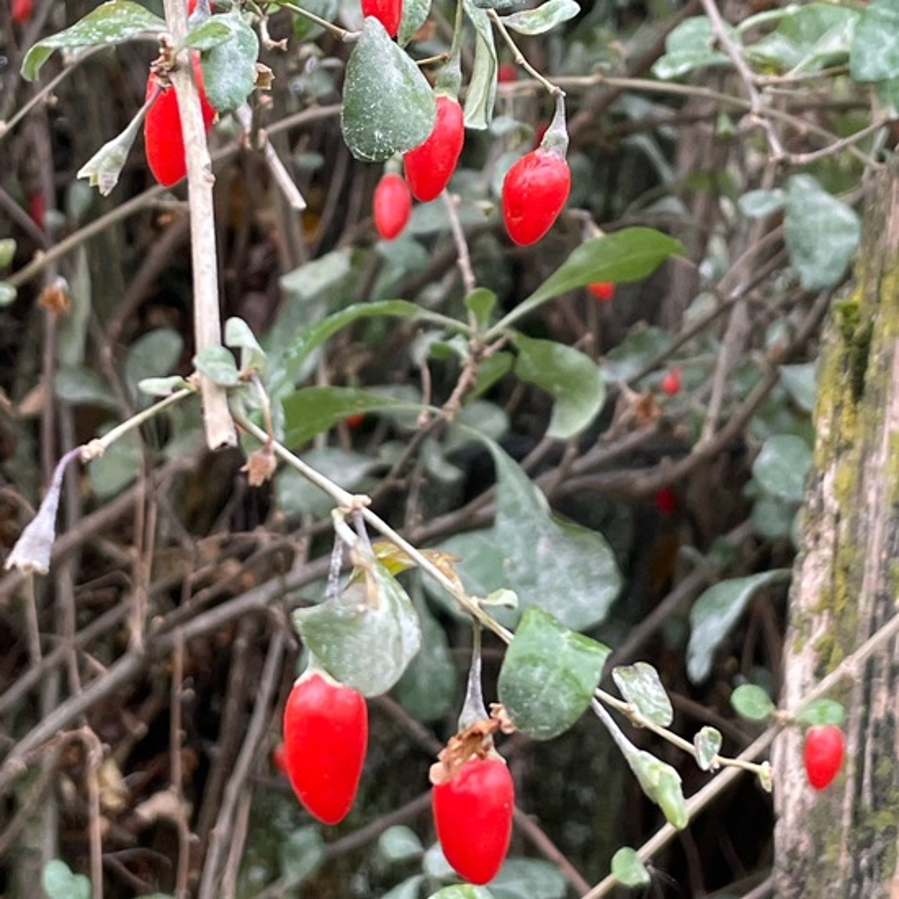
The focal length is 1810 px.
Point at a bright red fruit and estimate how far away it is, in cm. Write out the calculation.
Position in the image: (326, 744)
Edge pixels: (322, 674), (329, 822)
Size in the image = √((329 - 322)² + (822 - 674)²) = 148 px
Real size ≈ 1.8 cm
Depth = focal length · real size / size in the image = 1810 · 1.8 / 148 = 22.0 cm
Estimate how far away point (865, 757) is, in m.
0.283
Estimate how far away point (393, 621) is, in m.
0.208
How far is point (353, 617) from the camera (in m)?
0.207
